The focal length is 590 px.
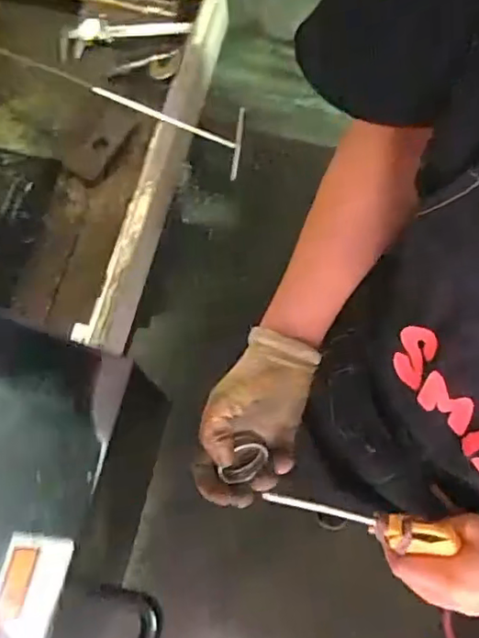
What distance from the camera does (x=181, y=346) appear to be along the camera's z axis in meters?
1.527

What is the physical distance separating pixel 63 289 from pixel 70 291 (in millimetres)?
14

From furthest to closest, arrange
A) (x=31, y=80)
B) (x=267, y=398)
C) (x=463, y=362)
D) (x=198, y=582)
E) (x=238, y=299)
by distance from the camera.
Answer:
(x=238, y=299) → (x=198, y=582) → (x=31, y=80) → (x=267, y=398) → (x=463, y=362)

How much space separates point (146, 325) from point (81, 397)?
111.1cm

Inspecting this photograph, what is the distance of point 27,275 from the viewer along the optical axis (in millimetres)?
890

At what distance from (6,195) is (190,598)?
0.993 meters

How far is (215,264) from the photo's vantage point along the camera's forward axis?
4.970ft

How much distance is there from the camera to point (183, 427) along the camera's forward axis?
5.003ft

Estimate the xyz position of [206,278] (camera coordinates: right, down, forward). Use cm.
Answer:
(-8.3, -10.6, 151.9)

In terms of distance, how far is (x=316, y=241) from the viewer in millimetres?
486

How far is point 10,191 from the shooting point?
3.035ft

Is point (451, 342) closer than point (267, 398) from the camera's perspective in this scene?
Yes

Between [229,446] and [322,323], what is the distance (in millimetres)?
129

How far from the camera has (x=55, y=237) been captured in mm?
896

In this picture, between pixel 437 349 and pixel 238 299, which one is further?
pixel 238 299

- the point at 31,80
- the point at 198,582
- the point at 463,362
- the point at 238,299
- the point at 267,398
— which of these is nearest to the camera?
the point at 463,362

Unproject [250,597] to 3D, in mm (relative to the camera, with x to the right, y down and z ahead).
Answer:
(29, 658, 1398)

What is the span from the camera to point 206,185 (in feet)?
4.854

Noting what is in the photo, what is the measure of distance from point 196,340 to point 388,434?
1041mm

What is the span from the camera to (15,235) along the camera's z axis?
90.7 centimetres

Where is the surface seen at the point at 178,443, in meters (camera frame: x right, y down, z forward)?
(-0.154, 0.316, 1.510)

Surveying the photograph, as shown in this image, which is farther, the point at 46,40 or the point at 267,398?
the point at 46,40

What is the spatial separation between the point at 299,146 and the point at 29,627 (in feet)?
4.712
